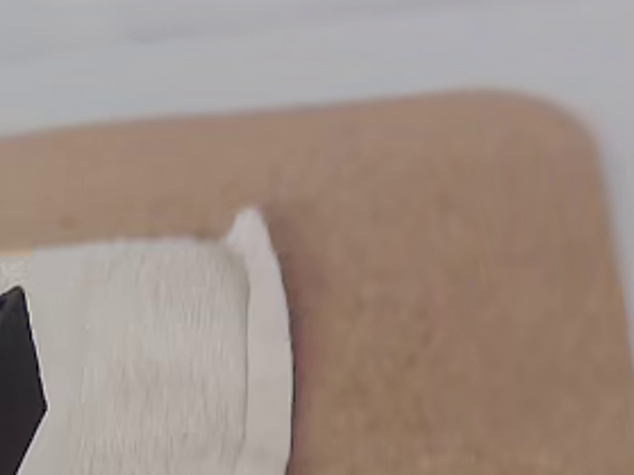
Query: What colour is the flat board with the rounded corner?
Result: The board is brown.
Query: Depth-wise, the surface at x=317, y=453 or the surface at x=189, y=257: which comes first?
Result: the surface at x=317, y=453
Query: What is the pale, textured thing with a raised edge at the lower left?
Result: A piece of folded cloth or paper towel
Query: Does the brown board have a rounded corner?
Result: Yes, the brown board has a rounded corner.
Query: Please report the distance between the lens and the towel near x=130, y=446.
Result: about 35.1 cm
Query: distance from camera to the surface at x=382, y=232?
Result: about 39.6 cm
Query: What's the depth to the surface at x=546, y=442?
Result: about 33.1 cm
